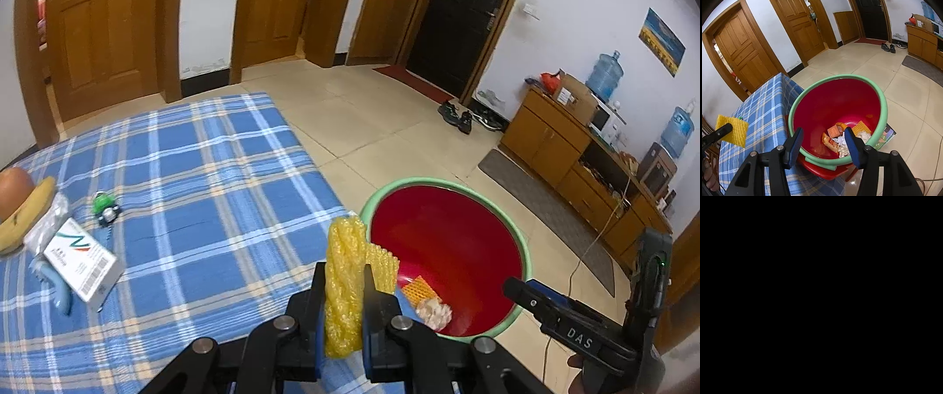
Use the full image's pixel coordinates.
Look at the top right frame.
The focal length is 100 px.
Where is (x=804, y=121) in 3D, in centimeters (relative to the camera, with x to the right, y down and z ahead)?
(-6.0, 7.4, 30.0)

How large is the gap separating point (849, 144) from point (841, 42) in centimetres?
249.8

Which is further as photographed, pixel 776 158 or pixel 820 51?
pixel 820 51

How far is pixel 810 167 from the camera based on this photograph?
0.17 meters

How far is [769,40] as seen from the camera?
119.9 centimetres

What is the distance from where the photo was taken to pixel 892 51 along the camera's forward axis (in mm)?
1244

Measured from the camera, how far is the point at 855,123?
40.4 centimetres

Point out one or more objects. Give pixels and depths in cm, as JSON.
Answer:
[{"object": "orange snack packet", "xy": [830, 142], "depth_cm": 35.2}, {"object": "blue plaid counter", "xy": [766, 102], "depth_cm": 30.4}, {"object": "red bin", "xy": [883, 104], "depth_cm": 15.6}, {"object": "small orange box", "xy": [834, 131], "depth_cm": 38.1}]

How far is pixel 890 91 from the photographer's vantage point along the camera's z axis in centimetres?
78.9

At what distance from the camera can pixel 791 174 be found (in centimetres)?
12.0

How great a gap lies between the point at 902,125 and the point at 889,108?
192 millimetres

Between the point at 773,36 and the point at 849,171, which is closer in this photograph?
the point at 849,171

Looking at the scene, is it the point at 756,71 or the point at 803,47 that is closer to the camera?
the point at 756,71

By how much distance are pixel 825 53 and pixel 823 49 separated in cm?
30.6

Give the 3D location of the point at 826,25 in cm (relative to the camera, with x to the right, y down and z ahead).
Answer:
(7.6, -162.2, 171.3)

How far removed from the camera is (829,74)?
1349mm

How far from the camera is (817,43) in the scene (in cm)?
210.1

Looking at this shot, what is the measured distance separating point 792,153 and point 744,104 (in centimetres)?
53.7
